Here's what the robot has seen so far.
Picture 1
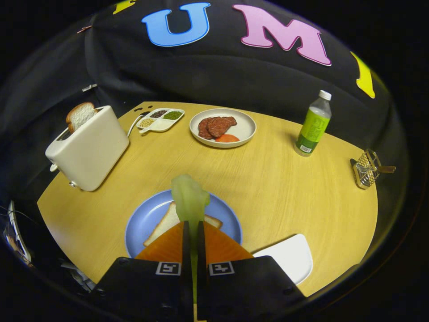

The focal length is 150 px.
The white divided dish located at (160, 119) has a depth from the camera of 0.479 metres.
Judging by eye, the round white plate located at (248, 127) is 0.447 metres from the camera.
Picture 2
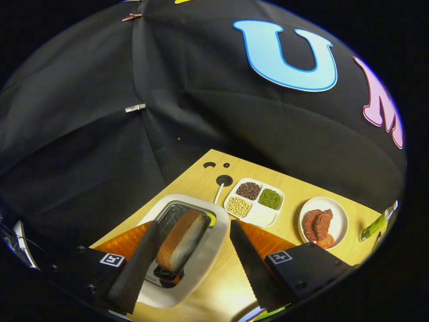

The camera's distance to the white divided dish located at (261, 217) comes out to 0.334 metres.
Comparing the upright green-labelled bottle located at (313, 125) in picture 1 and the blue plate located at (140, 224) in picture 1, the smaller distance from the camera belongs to the blue plate.
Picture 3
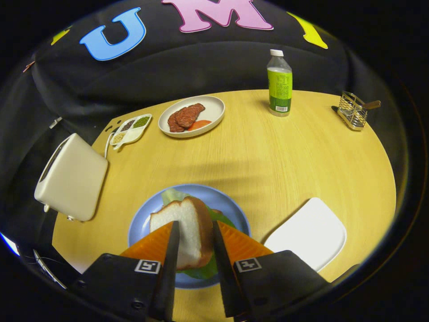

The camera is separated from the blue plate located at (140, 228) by 0.201 metres.
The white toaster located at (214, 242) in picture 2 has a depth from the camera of 0.152 metres.
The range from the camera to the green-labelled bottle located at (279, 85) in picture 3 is 0.275 metres.
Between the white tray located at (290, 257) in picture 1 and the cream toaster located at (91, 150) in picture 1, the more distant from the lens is the cream toaster.
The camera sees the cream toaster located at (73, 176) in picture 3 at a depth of 0.209 metres.
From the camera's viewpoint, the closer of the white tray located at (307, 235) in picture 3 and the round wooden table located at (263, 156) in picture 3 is the white tray.
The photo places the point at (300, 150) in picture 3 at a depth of 0.283 metres.
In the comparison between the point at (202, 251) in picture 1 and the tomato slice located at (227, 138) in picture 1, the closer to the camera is the point at (202, 251) in picture 1.
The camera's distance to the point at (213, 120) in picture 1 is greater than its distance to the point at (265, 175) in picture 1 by 0.108 metres.
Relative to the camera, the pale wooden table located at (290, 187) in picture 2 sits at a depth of 0.433 metres.
